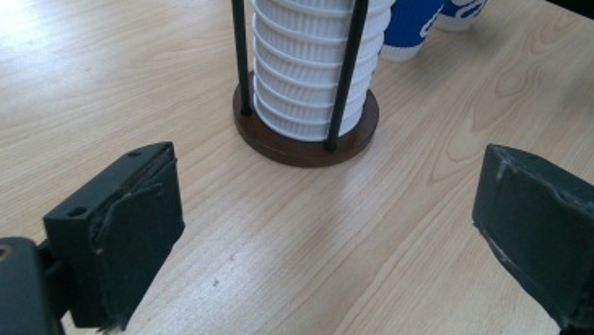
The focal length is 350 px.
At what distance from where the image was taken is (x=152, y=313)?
0.575 feet

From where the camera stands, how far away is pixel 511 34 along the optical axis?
1.229ft

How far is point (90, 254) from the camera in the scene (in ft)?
0.22

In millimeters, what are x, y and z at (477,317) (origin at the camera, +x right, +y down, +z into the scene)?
(98, 81, 187)

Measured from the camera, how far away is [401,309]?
0.612ft

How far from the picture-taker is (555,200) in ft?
0.23

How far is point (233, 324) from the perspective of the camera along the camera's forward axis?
17.5cm

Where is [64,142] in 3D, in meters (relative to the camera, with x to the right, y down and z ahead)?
(-0.152, -0.017, 0.234)

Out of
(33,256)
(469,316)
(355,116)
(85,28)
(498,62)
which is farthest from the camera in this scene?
(498,62)

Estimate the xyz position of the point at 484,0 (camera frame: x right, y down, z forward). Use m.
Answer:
(0.183, -0.163, 0.338)

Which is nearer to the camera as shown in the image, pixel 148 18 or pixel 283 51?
pixel 283 51

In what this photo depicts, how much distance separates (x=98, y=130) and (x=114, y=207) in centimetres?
20.0

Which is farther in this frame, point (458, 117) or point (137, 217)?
point (458, 117)

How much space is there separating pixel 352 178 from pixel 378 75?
0.12m

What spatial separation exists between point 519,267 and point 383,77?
0.25 metres

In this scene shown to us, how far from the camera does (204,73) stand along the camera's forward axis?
28.8 centimetres

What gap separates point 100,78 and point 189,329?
204 millimetres

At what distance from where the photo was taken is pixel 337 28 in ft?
0.57

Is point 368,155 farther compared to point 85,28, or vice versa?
point 85,28

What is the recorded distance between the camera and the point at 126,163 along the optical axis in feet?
0.28

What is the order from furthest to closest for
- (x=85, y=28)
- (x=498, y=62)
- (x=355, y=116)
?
(x=498, y=62) → (x=85, y=28) → (x=355, y=116)

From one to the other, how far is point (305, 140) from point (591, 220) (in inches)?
7.18

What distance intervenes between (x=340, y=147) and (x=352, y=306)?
102mm
